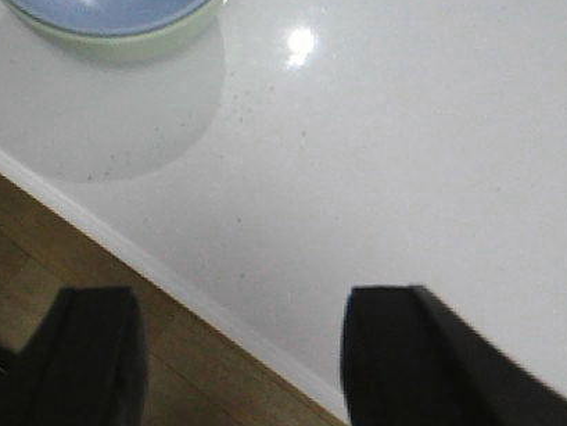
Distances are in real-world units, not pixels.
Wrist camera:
**Please estimate how far point (22, 419) lies from point (10, 337). No need to be exact. Tell me briefly.**
Around 1.16 m.

**farther from camera: point (75, 380) or point (501, 196)? Tell me briefly.**
Point (501, 196), by depth.

**How far does point (10, 337) lie from the point of view of this shot? No need to be exact. Answer in a sentence.**
It's roughly 1.14 m from the lens.

**Work out how far point (9, 88) is from the camera's viewpoint. No need to be exact. Tell me briefly.**
Depth: 0.36 m.

